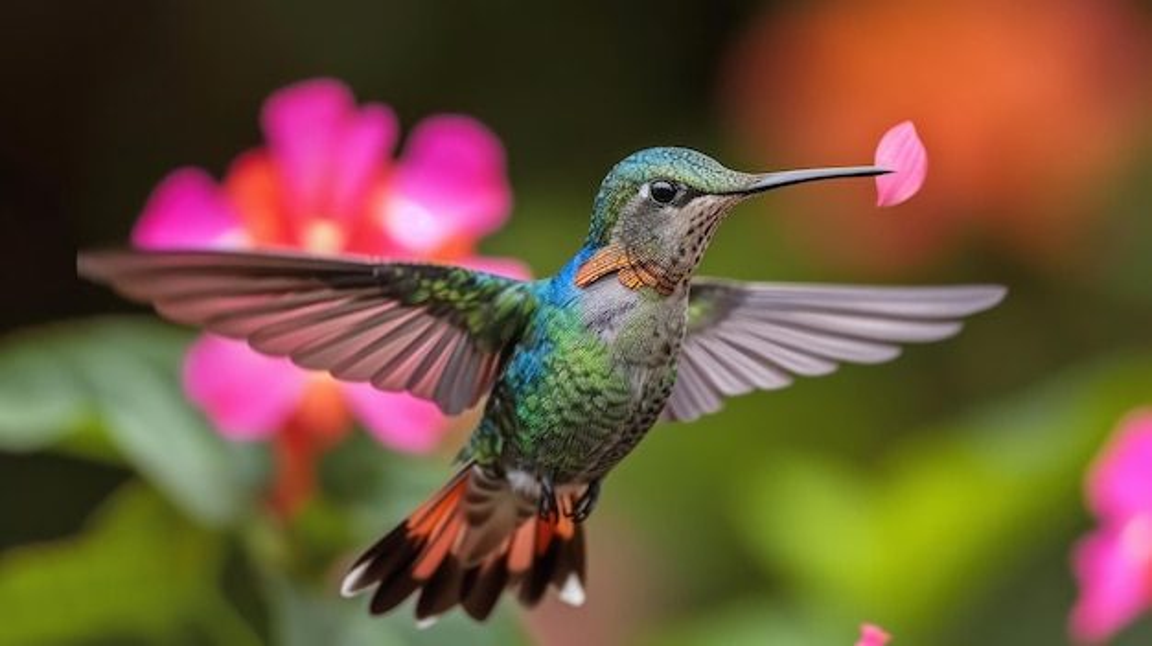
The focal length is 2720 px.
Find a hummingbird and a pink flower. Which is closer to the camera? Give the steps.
Hummingbird: pixel (541, 361), depth ~ 28.3 cm
Pink flower: pixel (332, 216), depth ~ 39.4 cm
Compare the depths: 28.3 < 39.4
Closer: hummingbird
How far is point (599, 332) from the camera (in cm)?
27.4
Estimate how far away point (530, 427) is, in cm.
28.6
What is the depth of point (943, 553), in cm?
46.6
